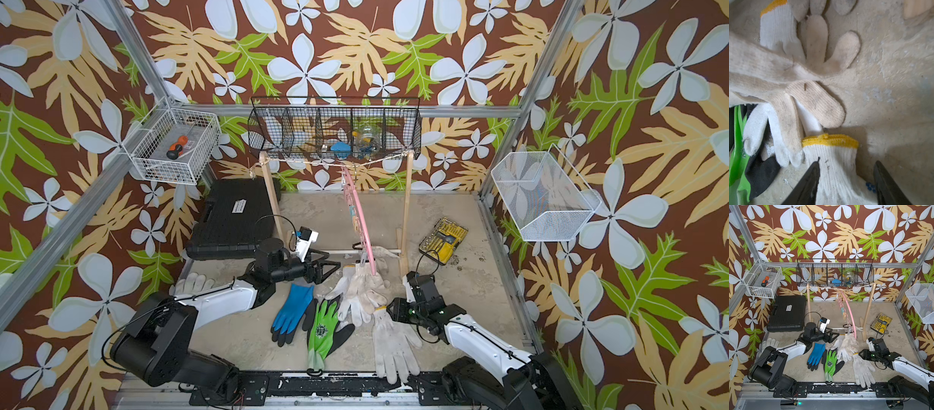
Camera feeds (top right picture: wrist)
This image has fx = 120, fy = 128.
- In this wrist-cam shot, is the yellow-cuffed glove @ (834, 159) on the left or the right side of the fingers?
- left
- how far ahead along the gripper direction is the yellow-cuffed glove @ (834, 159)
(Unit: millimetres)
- about 8 millimetres
